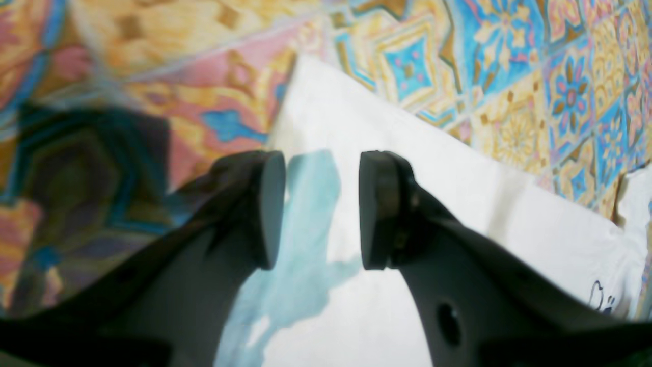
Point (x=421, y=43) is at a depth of 0.16 m.
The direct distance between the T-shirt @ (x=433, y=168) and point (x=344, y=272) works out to 0.09 m.
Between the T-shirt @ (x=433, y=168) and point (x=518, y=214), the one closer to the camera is the T-shirt @ (x=433, y=168).
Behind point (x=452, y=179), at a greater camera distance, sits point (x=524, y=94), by 0.03 m.
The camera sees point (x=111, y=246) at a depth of 0.10 m.
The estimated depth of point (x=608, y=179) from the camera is 0.31 m.
